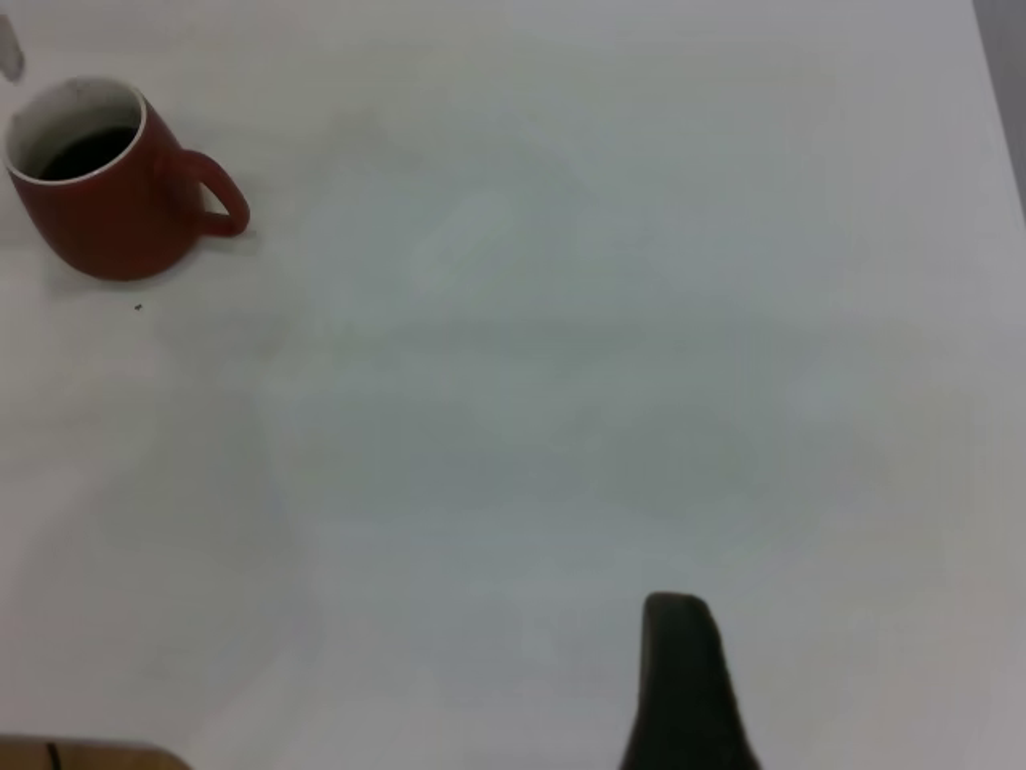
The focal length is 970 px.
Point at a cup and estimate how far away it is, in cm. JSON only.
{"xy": [98, 185], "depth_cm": 51.1}
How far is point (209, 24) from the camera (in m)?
0.676
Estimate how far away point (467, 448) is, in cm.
51.7
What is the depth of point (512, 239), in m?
0.583
